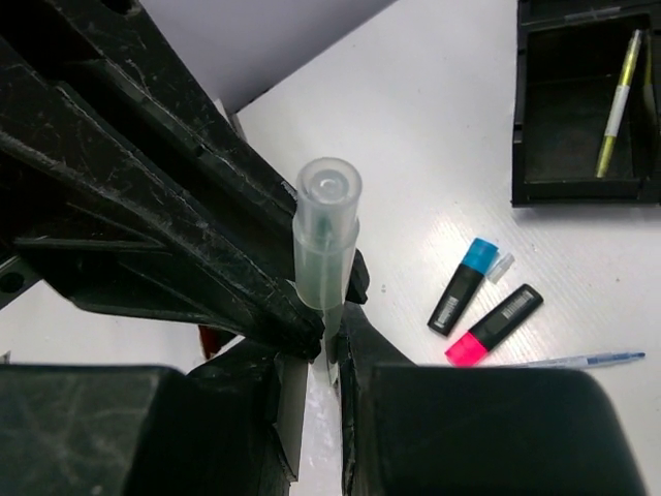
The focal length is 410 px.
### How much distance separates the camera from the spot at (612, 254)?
It's 0.376 m away.

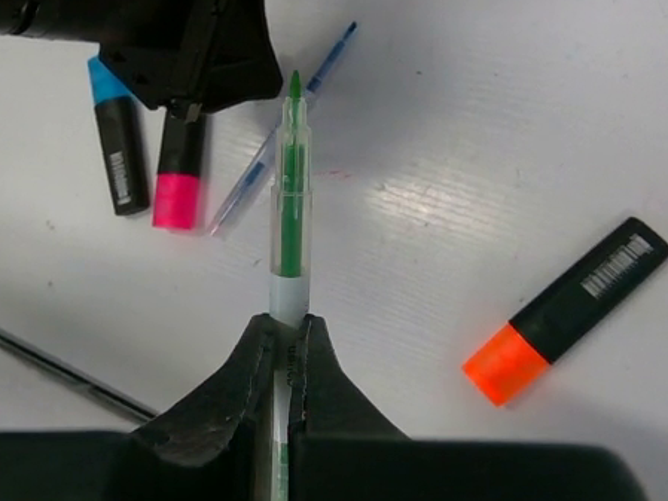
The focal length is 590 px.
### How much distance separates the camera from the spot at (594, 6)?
It's 0.282 m away.

